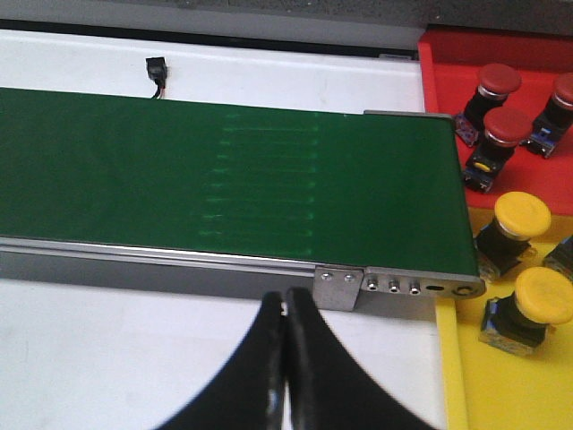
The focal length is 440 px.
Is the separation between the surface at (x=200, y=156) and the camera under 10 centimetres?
No.

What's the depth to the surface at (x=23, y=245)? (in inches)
12.3 inches.

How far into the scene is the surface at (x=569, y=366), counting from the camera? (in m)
0.324 metres.

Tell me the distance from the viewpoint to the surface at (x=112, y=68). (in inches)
20.5 inches.

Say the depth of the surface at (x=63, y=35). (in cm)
55.8 centimetres.

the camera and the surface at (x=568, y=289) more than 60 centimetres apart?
No.

